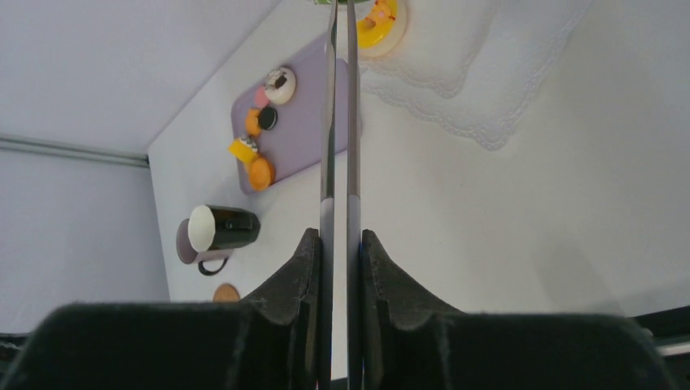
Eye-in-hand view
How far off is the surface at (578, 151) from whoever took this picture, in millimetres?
Roughly 381 mm
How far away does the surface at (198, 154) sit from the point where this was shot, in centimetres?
Roughly 84.4 cm
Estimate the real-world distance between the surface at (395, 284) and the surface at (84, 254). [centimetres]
Roughly 101.1 cm
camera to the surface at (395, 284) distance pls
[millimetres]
Roughly 88 mm
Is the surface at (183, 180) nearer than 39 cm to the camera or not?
No
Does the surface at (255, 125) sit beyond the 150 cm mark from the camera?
No
